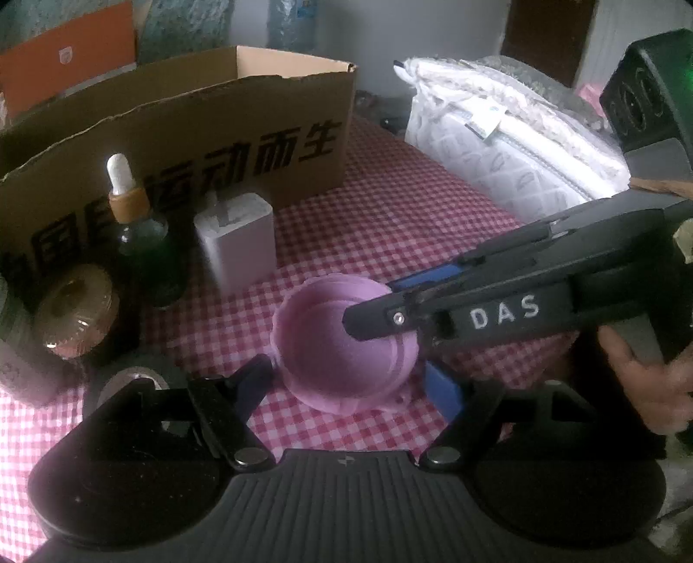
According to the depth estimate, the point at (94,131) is 11 cm from the camera.
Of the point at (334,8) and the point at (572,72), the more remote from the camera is the point at (572,72).
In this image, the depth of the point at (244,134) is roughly 18 cm.
